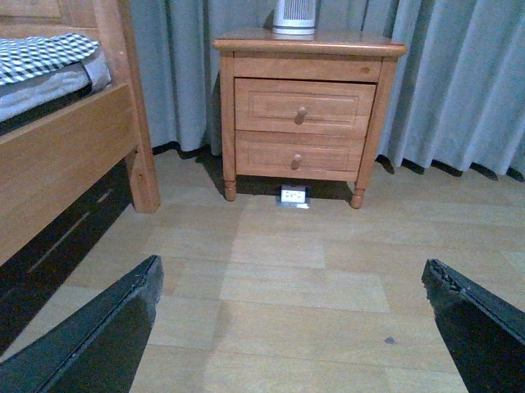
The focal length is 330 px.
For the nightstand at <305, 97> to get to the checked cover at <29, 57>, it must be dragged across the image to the left.
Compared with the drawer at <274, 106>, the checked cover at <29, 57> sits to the left in the photo.
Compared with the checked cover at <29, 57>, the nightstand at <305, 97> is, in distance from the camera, farther.
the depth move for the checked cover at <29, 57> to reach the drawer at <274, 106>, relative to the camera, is farther
